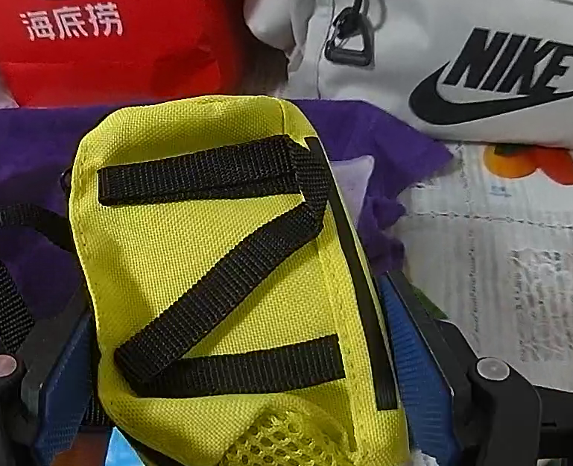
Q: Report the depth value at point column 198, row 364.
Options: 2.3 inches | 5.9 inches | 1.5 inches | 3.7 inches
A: 3.7 inches
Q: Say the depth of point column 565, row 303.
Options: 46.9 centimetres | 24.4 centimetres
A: 24.4 centimetres
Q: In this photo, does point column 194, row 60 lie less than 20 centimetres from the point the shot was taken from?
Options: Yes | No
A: No
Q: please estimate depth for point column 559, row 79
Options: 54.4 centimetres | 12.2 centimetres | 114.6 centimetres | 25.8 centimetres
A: 25.8 centimetres
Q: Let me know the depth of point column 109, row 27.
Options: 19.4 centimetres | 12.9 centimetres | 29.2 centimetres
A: 29.2 centimetres
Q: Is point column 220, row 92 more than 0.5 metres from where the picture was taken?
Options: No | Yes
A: No
